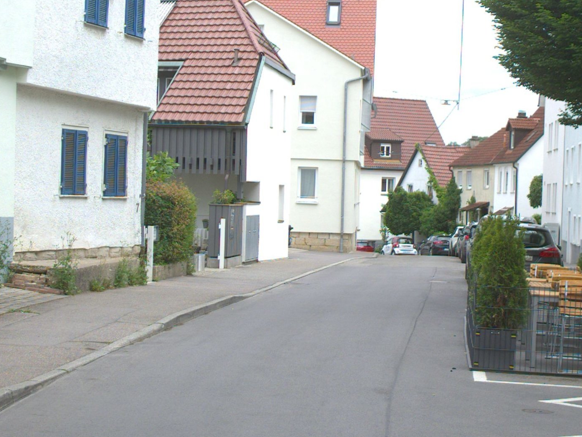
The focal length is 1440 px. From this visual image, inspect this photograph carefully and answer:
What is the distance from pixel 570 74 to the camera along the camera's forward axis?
22.4 meters

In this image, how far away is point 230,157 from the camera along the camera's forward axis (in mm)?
38872

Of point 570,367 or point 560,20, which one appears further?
point 560,20

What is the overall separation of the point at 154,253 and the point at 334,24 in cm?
4043

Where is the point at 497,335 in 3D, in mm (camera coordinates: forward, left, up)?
(14056, -2008, -1132)

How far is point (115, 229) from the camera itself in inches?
973

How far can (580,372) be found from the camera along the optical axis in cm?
1470

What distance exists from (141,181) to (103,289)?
3.56 m

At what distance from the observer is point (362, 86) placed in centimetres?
5876

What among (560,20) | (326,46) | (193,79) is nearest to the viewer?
(560,20)

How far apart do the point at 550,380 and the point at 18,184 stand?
10.1 meters

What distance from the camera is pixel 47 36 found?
21.5 m

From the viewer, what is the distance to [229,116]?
128 feet

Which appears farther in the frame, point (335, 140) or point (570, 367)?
point (335, 140)

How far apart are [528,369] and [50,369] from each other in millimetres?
4790

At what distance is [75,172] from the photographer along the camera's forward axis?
23261 mm

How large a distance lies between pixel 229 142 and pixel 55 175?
54.2 ft

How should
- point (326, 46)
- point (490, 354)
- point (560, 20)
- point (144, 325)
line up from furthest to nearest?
point (326, 46), point (560, 20), point (144, 325), point (490, 354)

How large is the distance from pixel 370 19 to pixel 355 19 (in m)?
0.66

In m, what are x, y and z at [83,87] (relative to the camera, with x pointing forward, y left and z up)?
(22.87, 3.32, 2.07)

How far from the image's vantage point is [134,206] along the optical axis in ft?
83.4

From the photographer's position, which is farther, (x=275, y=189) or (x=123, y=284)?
(x=275, y=189)

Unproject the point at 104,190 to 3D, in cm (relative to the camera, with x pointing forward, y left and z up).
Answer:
(2424, 316, 47)
